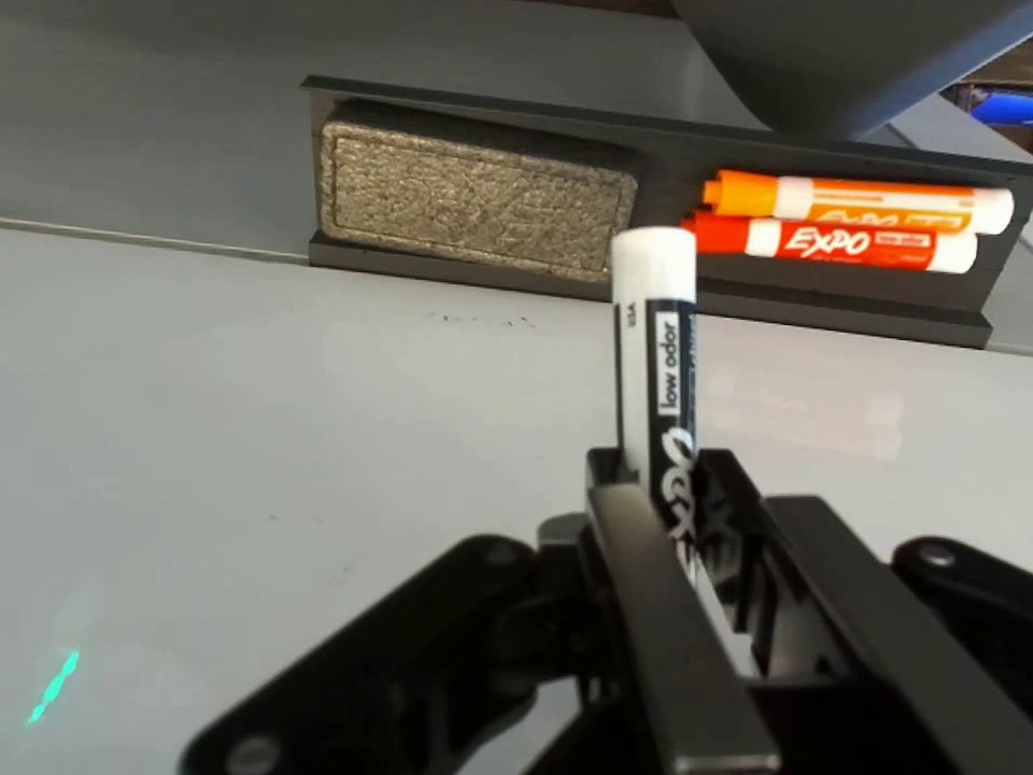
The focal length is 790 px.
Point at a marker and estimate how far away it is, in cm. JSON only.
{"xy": [897, 206], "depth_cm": 32.0}
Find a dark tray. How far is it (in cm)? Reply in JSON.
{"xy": [864, 299], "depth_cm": 35.7}
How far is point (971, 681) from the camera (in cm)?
8.6
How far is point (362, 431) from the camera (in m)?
0.26
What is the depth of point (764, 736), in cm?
7.3
